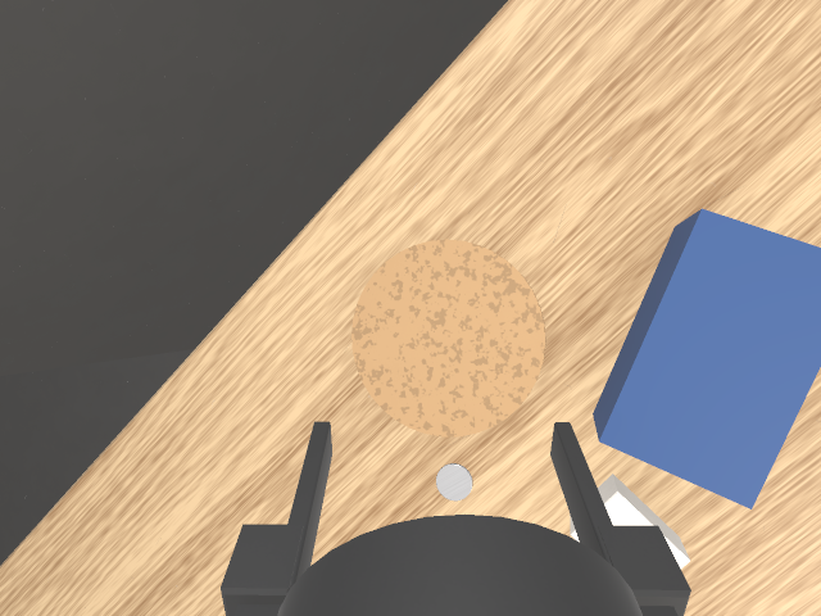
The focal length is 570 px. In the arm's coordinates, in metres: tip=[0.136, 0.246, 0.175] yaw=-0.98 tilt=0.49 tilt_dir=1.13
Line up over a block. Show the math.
Block: pixel (717, 356)
Where the gripper would land: (480, 394)
Error right in the image ≈ 0.091 m
Error up in the image ≈ 0.027 m
Image right, in the arm's axes = (cos(yaw), sin(yaw)) = (cos(-0.98), sin(-0.98)) = (0.557, -0.830)
Image up, in the arm's axes = (-sin(yaw), cos(yaw)) = (0.830, 0.557)
Move = error right × image right + error up × image up = 0.091 × (0.557, -0.830) + 0.027 × (0.830, 0.557) = (0.073, -0.060) m
Target = tip + move = (0.136, 0.246) + (0.073, -0.060) = (0.209, 0.186) m
Distance to move = √(0.073² + (-0.060)²) = 0.094 m
Lined up before moving (within 0.02 m)? 0.094 ≥ 0.02, so no
